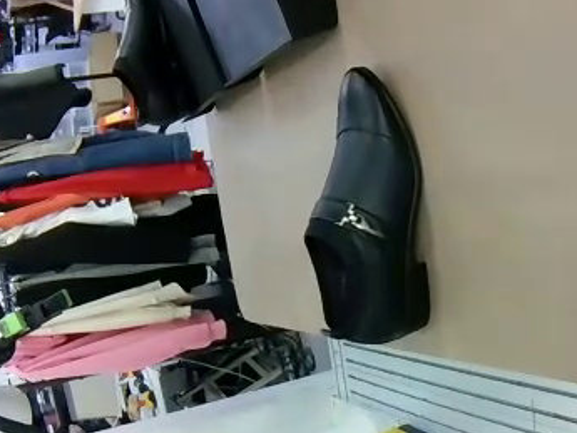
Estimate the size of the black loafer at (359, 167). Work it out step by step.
Physical span ≈ 26.9 cm
Endpoints: (353, 69), (372, 343)
Span in pixels = sqrt((372 - 353)^2 + (343 - 69)^2) = 275 px
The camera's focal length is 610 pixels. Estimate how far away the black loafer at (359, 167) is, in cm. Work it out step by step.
Distance = focal length * physical span / span in pixels = 610 * 26.9 / 275 = 59.7 cm
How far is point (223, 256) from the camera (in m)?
2.012
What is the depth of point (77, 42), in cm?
713.7
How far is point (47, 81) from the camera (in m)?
1.756
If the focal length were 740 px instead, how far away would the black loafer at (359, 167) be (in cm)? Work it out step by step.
Distance = focal length * physical span / span in pixels = 740 * 26.9 / 275 = 72.4 cm
